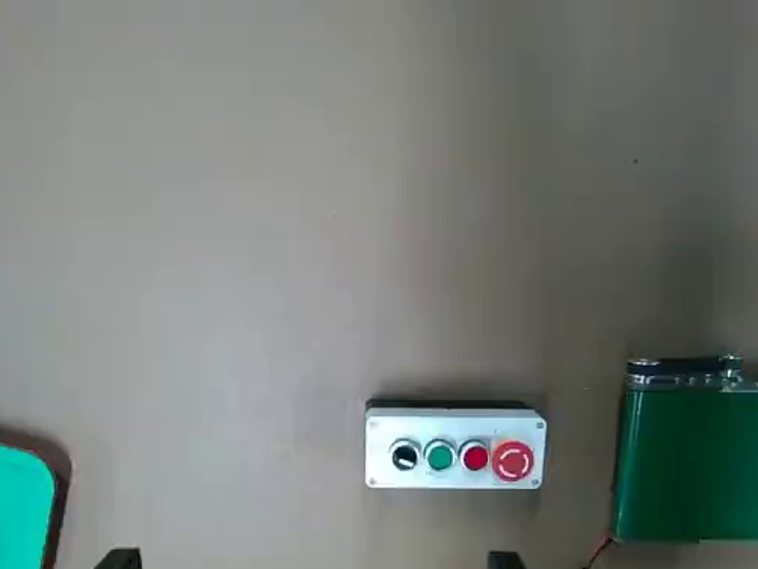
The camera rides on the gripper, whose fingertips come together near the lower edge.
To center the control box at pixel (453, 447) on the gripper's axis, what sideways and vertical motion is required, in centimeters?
Right by 9.9 centimetres; down by 7.2 centimetres.
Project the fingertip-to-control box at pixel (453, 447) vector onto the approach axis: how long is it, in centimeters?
39.3 centimetres.
